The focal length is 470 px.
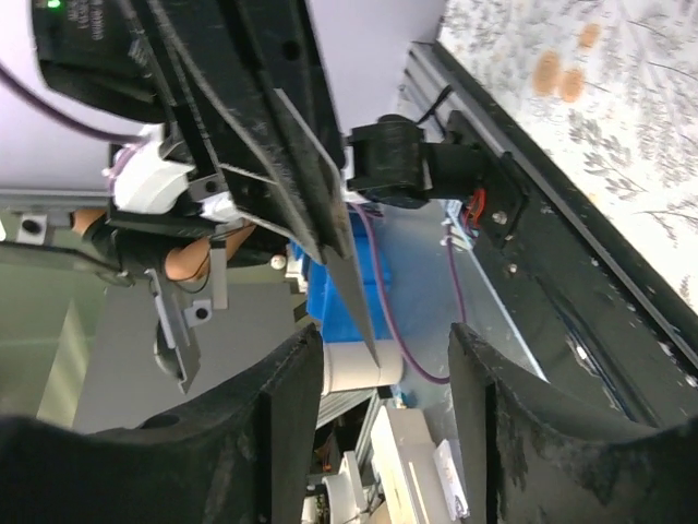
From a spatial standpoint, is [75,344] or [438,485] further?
[75,344]

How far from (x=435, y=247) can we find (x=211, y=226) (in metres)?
0.300

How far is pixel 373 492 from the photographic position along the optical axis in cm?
91.2

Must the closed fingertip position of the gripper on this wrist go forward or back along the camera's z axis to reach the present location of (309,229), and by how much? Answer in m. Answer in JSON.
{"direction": "forward", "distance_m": 0.021}

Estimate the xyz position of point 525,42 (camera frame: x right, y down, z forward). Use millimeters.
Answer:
(175, -218, 454)

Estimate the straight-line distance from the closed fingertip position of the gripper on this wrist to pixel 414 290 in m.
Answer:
0.599

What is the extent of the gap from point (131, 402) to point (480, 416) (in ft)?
8.246

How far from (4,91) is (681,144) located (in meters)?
0.803

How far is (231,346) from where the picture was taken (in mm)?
2610

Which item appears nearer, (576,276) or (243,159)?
(243,159)

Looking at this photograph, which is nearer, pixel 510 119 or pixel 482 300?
pixel 510 119

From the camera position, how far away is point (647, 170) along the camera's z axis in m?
0.317

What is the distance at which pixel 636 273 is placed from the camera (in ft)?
1.074

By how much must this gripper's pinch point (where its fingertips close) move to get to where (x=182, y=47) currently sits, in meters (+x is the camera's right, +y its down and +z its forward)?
(-0.073, -0.099, 0.031)

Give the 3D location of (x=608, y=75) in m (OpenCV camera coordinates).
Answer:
(0.202, -0.145, 0.351)

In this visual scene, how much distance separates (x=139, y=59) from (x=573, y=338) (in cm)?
37.0

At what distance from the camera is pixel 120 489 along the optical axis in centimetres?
4.3

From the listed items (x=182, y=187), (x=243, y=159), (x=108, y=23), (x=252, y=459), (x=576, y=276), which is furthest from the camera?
(x=182, y=187)

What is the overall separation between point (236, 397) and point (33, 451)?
0.173 ft

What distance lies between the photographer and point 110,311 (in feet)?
8.570

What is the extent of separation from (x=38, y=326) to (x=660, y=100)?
11.986ft

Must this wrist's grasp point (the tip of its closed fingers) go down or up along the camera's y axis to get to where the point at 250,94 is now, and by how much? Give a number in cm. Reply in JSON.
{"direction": "up", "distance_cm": 8.3}

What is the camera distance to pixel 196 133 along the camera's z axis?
0.226 metres

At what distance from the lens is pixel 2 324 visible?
3110 millimetres

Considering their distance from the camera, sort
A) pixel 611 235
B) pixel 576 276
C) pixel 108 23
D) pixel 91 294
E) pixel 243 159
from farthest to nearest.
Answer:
pixel 91 294
pixel 576 276
pixel 611 235
pixel 108 23
pixel 243 159

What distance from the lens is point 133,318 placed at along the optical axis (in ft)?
8.503

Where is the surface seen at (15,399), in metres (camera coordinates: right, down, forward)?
(-2.324, 0.961, 3.471)
